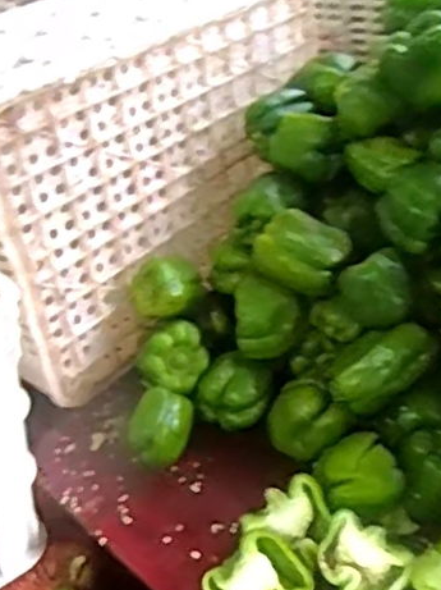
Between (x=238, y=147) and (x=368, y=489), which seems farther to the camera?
(x=238, y=147)

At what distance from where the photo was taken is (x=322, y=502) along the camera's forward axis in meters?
0.66

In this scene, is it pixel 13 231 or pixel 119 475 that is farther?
pixel 119 475

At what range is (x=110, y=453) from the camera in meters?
0.74

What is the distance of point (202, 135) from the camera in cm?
81.2

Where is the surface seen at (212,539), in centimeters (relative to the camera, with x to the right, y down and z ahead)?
(-0.7, 21.5, 67.5)

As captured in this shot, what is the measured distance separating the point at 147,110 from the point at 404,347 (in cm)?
33.9

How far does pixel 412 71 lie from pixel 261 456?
0.39 meters

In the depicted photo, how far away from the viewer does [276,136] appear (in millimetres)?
784

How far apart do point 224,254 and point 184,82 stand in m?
0.19

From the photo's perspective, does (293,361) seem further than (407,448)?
Yes

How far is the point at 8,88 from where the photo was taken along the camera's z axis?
0.61m

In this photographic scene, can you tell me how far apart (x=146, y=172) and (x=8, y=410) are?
0.29 m

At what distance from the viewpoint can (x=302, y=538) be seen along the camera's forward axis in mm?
646

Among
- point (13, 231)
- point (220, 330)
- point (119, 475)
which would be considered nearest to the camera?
point (13, 231)

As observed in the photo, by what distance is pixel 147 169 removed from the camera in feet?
2.52

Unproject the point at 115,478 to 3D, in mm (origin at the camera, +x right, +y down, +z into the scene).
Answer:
(-100, 174, 721)

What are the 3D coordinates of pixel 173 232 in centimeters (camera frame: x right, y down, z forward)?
(-5.2, -7.0, 82.2)

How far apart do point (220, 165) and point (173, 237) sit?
0.323 feet

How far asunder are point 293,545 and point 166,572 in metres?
0.11

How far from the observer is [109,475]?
724mm

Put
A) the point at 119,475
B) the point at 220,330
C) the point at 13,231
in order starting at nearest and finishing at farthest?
the point at 13,231 → the point at 119,475 → the point at 220,330

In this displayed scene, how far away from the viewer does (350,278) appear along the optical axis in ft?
2.31
